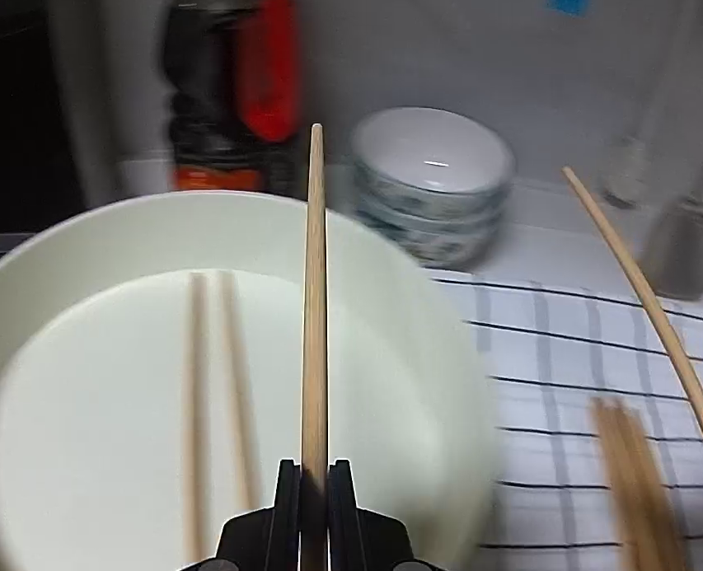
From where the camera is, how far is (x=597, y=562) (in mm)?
237

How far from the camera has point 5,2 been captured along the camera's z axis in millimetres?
242

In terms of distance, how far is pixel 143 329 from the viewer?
29.2 cm

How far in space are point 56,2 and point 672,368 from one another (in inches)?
20.85

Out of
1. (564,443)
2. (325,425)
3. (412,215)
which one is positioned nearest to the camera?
(325,425)

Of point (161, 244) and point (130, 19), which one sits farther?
point (130, 19)

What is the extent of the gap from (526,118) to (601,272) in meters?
0.160

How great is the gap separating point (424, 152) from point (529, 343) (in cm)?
16.3

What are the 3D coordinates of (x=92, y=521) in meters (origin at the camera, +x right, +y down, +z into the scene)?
(-0.124, 0.111, 0.201)

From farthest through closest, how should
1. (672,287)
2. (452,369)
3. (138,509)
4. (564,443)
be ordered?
(672,287)
(564,443)
(452,369)
(138,509)

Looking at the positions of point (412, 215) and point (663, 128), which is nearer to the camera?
point (412, 215)

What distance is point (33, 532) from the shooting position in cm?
18.9

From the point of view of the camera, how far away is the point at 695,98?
0.374 metres

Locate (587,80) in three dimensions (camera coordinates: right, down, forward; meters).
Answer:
(0.205, -0.183, 0.382)

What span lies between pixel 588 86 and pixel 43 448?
48.2 cm

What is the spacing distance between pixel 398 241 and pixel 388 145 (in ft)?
0.247

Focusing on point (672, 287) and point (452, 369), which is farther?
point (672, 287)

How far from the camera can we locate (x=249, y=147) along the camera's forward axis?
319 mm

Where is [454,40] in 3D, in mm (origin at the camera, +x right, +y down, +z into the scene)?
(84, -197, 368)

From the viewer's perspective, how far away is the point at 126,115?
400 millimetres

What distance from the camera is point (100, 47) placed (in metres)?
0.342

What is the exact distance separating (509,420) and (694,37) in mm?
374

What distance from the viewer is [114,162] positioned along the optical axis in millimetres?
412
